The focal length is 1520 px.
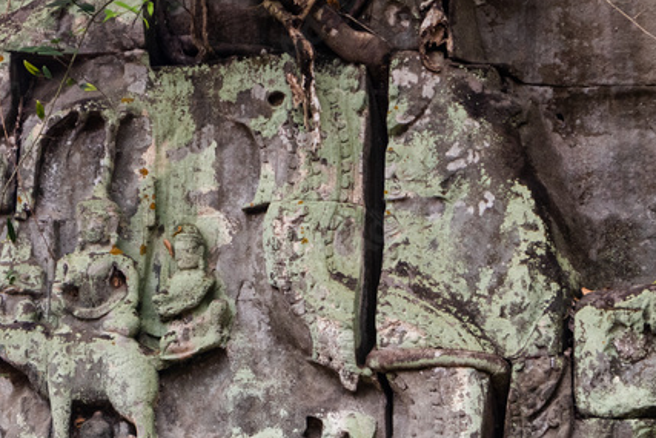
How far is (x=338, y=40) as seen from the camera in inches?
161

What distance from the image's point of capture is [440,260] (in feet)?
12.7

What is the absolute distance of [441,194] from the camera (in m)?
3.92

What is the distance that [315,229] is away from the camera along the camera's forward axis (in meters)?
3.94

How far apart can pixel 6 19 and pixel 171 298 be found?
97 centimetres

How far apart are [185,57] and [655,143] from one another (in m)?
1.33

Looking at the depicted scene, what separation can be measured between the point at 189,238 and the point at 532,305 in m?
0.93

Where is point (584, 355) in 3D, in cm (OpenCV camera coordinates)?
(63, 33, 374)

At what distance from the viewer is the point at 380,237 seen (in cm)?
408

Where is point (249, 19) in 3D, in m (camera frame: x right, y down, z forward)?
(-0.22, -0.56, 4.22)

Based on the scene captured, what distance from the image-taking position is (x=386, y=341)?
12.6ft

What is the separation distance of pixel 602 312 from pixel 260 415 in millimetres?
904

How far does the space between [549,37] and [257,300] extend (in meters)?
1.08

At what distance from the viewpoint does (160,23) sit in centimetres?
430

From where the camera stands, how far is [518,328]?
3.82 meters

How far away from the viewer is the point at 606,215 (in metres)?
4.08

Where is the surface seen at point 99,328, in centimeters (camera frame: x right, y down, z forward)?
(-61, 29, 404)

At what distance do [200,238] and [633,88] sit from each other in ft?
4.04
